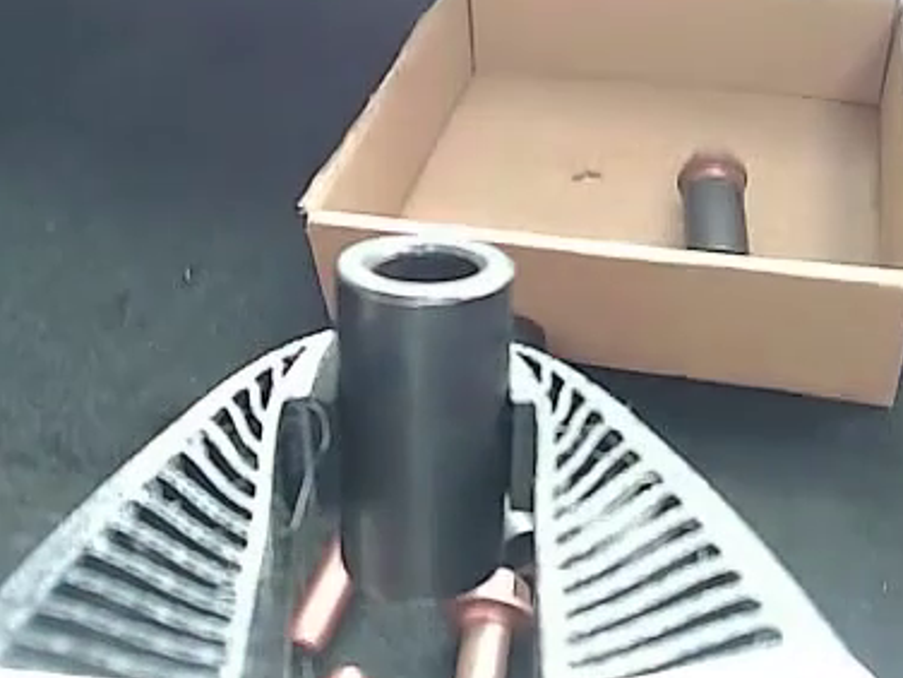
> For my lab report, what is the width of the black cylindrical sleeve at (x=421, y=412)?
0.7 in
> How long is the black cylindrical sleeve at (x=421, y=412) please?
1.5 in
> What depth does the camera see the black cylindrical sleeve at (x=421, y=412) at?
4.4 in
